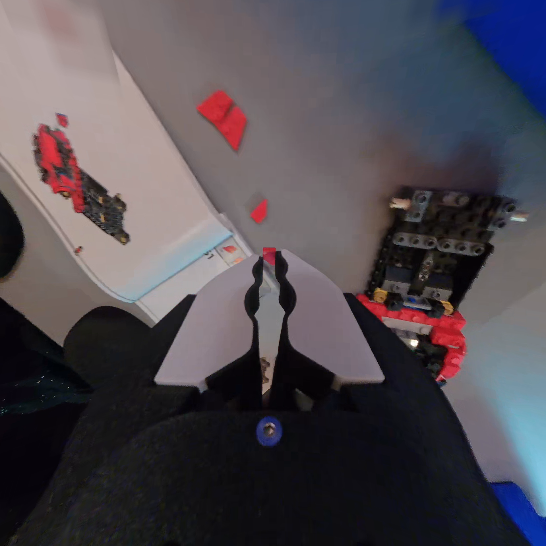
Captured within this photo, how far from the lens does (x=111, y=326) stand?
21.7 cm

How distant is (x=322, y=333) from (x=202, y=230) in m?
0.113

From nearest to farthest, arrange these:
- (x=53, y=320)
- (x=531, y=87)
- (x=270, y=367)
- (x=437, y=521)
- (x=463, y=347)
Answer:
(x=437, y=521), (x=531, y=87), (x=463, y=347), (x=270, y=367), (x=53, y=320)

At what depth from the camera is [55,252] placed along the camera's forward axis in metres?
0.208

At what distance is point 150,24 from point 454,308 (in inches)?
9.29

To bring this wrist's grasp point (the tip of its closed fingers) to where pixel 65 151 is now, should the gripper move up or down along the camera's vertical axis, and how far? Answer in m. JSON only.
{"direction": "up", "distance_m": 0.074}

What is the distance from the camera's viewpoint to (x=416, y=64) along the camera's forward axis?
107 mm

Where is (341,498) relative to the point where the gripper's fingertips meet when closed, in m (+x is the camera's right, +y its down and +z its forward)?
(0.013, 0.050, -0.103)

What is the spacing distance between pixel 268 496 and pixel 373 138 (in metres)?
0.149

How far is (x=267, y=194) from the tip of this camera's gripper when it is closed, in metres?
0.041

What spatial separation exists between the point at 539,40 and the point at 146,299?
0.852 feet

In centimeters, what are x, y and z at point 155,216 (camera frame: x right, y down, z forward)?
(-8.2, -3.9, 16.0)

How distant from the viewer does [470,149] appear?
0.382 ft

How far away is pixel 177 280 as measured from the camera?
0.624 ft

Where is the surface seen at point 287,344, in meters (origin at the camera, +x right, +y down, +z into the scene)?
(0.004, 0.023, 0.073)

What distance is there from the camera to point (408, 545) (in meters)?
0.036

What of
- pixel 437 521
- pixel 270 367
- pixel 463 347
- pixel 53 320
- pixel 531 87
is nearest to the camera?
pixel 437 521

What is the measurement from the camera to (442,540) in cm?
3.7

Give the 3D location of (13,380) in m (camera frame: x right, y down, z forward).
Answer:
(-0.326, 0.135, 0.289)

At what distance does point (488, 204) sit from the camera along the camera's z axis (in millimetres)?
116

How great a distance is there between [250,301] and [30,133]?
0.663 ft

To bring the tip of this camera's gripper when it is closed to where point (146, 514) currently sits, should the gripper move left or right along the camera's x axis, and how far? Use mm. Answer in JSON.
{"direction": "left", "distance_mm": 20}

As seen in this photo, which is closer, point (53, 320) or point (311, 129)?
point (311, 129)

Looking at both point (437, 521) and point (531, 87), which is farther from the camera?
point (531, 87)

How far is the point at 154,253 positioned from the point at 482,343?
0.804 ft

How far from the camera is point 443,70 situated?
0.106 m

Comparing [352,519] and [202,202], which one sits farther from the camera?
[202,202]
